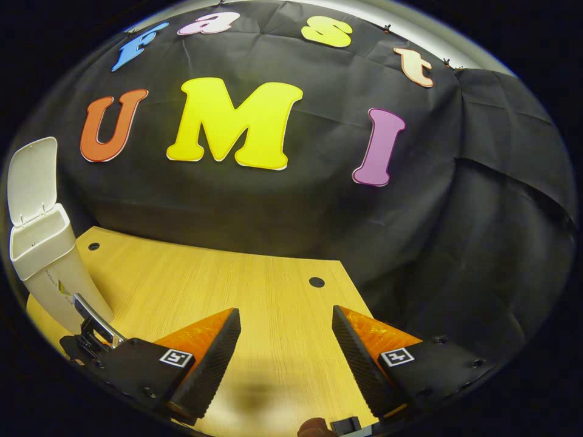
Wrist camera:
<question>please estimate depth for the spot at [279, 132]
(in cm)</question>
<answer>Close to 49.2 centimetres.</answer>
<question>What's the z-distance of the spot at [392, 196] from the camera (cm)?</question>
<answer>Its depth is about 63.8 centimetres.</answer>
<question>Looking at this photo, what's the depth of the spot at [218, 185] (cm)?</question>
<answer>The spot at [218, 185] sits about 52.3 centimetres away.</answer>
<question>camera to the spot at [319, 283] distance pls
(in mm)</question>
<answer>Maybe 593 millimetres.</answer>
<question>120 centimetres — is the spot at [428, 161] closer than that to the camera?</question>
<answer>Yes</answer>
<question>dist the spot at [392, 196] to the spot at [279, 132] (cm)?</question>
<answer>Roughly 46.1 centimetres.</answer>
